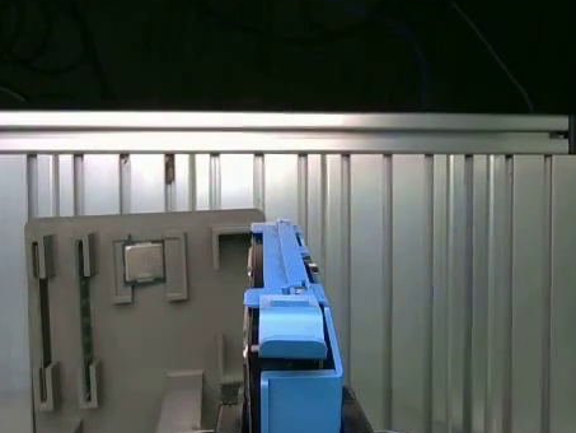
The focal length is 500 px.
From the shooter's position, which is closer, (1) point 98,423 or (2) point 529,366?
(1) point 98,423

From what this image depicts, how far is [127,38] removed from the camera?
1188 mm

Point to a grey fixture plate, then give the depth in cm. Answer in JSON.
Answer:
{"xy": [131, 333], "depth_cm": 43.0}

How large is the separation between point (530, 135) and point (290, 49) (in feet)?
2.841

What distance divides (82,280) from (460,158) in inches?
13.95

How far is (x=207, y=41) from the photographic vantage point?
3.988 feet

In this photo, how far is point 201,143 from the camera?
0.441 m

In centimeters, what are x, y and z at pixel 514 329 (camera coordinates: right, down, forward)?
(21.5, 10.7, 48.9)

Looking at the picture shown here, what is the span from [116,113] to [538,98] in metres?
1.265

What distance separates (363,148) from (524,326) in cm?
23.1

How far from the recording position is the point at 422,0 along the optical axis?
1.297 meters

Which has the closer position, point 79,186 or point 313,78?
point 79,186

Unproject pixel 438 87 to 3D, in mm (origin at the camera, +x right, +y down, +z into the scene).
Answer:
(388, -335, 1319)

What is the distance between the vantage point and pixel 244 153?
1.468 feet

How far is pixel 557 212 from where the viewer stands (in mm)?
491

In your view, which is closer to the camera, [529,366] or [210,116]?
[210,116]

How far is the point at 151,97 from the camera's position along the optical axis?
1.205 meters

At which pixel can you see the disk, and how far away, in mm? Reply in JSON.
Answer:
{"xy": [289, 338], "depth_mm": 119}

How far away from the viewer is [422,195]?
473mm
